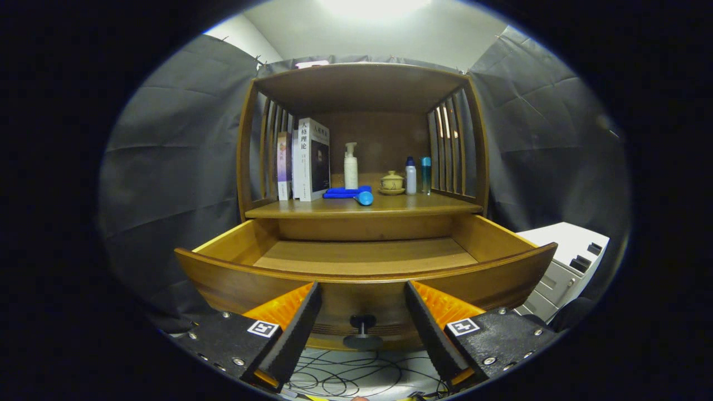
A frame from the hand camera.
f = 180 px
> I need the actual distance from the small lidded pot @ x=392, y=182 to the white pump bottle @ x=350, y=166, not the on-screen one. Answer in mm.
approximately 143 millimeters
> Which one is closer to the lens, the spot at pixel x=241, y=257 or the white pump bottle @ x=350, y=166, in this image?
the spot at pixel x=241, y=257
> Which is at less depth: the wooden cabinet @ x=362, y=88 or the spot at pixel x=404, y=141?
the wooden cabinet @ x=362, y=88
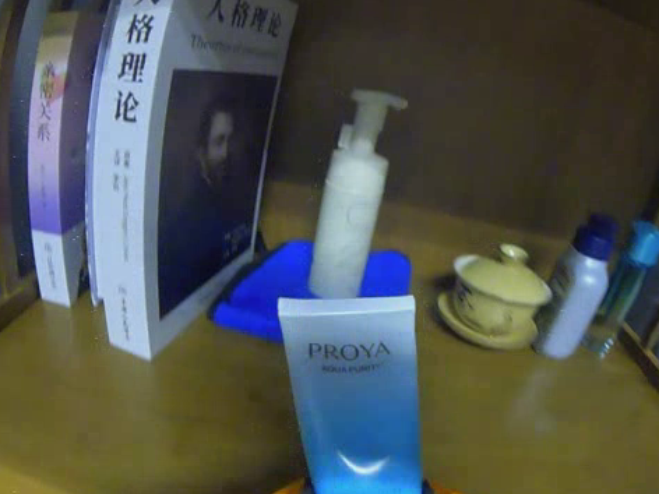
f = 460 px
> I need the actual distance from the saucer @ x=487, y=331 to the spot at pixel x=56, y=398, not the on-screen one. Answer in mm.
approximately 306 millimeters
> Which one is closer to the lens, the tabletop @ x=133, y=430 or the white pump bottle @ x=351, y=207, in this image?
the tabletop
> Which is at less depth: the saucer @ x=487, y=331 or the blue tube @ x=356, y=430?
the blue tube
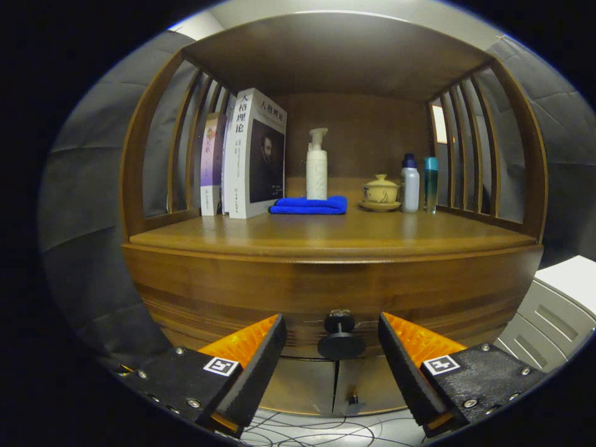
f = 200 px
> I need the actual distance from the teal bottle @ x=430, y=183 to the white pump bottle @ x=316, y=166, not the on-screen one. Answer in mm.
approximately 252 millimeters
> Which one is closer to the lens, the closed brown wooden drawer @ x=225, y=292 or the folded blue cloth @ x=309, y=205, in this image?
the closed brown wooden drawer
> Which is at less depth: the spot at pixel x=334, y=96 or the saucer @ x=380, y=207?
the saucer @ x=380, y=207
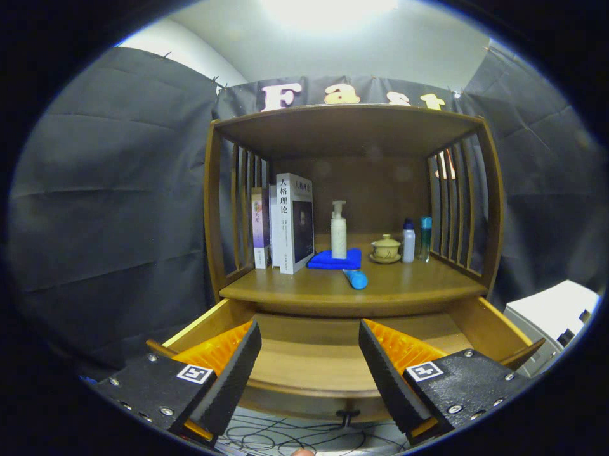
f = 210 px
> I need the actual distance from the teal bottle @ x=425, y=239 to the white pump bottle @ x=337, y=232, not the on-screen one. Answer in mm.
approximately 259 millimeters
> Which one is closer to the lens, the spot at pixel x=389, y=252 or the countertop @ x=403, y=287, in this image?
the countertop @ x=403, y=287
